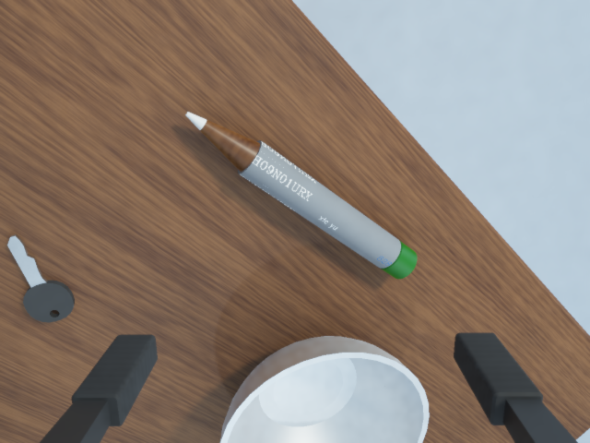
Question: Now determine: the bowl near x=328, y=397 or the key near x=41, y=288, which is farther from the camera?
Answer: the bowl

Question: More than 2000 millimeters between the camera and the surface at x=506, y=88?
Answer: no

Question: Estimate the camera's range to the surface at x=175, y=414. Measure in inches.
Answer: 10.1 inches

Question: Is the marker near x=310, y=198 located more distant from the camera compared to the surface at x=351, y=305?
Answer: no

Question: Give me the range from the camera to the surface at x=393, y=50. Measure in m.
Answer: 1.106 meters

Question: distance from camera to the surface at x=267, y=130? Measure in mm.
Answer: 208 millimeters

